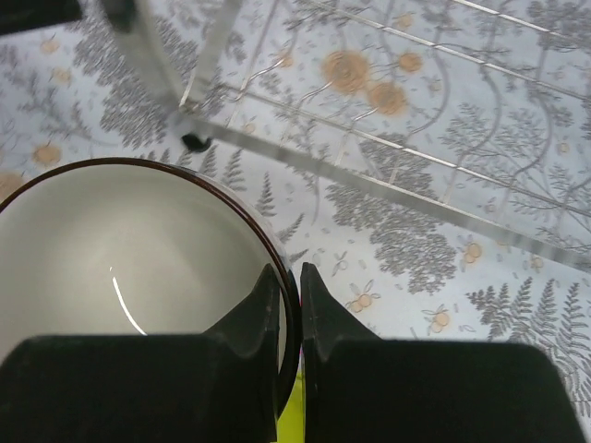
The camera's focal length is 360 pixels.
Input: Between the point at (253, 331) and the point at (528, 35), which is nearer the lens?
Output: The point at (253, 331)
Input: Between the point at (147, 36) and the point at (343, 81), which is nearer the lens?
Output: The point at (147, 36)
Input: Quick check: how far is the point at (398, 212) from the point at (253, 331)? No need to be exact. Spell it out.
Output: Twenty-three centimetres
